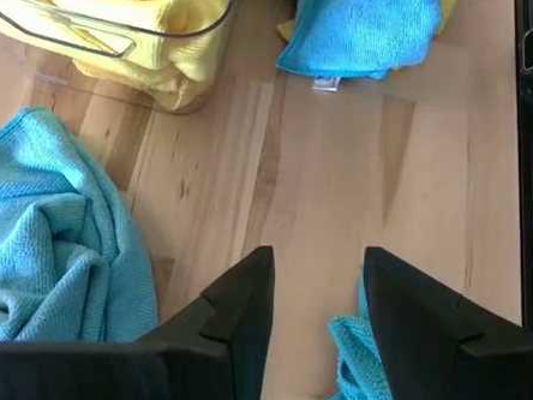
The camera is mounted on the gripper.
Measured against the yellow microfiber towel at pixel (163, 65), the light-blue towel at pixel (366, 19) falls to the right in the image.
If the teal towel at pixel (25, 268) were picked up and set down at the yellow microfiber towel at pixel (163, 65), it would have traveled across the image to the right.
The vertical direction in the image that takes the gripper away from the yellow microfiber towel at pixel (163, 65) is down.
